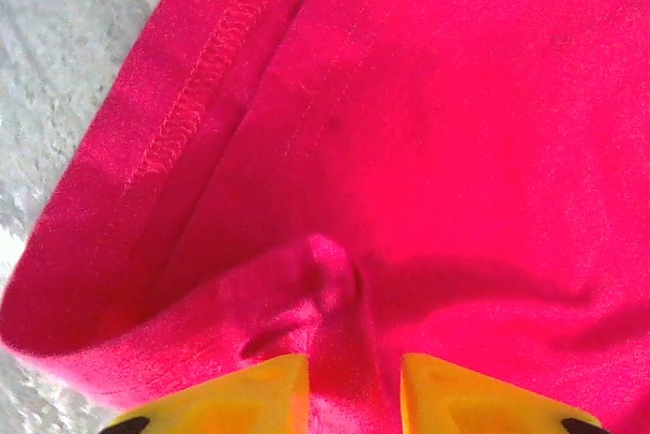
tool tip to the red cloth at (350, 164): 6 cm.
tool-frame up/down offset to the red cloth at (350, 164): Up by 3 cm.
